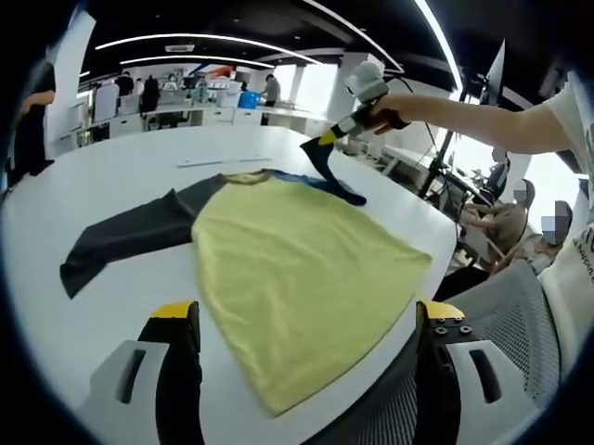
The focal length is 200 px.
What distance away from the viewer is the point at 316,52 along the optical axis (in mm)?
3850

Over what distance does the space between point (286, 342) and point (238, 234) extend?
17.2cm

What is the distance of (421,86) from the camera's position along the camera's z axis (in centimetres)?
326.8

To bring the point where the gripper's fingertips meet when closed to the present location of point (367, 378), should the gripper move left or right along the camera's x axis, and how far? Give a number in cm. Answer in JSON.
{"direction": "right", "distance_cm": 6.5}

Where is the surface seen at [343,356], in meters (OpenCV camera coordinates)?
(0.040, 0.140, 0.166)

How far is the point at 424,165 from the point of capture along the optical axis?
70.55 inches

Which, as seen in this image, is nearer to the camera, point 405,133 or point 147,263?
point 147,263

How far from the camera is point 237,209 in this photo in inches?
13.09

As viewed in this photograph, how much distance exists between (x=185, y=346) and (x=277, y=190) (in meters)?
0.384

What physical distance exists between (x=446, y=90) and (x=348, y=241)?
5084 millimetres

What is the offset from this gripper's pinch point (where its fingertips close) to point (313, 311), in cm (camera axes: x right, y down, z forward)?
(1.1, 5.2, 8.3)

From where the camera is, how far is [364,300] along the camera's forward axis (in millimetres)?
234

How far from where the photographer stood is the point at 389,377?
0.146 meters

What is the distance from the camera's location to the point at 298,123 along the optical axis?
9.715ft

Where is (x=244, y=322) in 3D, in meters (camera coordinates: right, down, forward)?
(-0.063, 0.104, 0.177)

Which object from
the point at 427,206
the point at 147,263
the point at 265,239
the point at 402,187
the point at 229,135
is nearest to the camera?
the point at 147,263

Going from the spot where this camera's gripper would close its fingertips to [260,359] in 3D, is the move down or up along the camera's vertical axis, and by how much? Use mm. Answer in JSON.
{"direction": "down", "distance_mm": 79}

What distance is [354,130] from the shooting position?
0.332m

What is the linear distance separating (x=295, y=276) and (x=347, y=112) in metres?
4.409

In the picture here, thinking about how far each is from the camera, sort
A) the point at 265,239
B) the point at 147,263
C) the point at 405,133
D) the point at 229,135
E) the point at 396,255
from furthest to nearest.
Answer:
1. the point at 405,133
2. the point at 229,135
3. the point at 396,255
4. the point at 265,239
5. the point at 147,263

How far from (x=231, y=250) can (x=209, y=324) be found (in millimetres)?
111

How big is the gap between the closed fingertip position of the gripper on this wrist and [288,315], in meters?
0.090

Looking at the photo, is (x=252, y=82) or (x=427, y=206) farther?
(x=252, y=82)

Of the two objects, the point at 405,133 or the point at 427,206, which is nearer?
the point at 427,206

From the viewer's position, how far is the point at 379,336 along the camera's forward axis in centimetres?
19.0

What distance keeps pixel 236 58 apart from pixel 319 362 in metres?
7.111

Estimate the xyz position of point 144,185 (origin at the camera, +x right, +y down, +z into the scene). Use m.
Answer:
(-0.363, -0.079, 0.327)
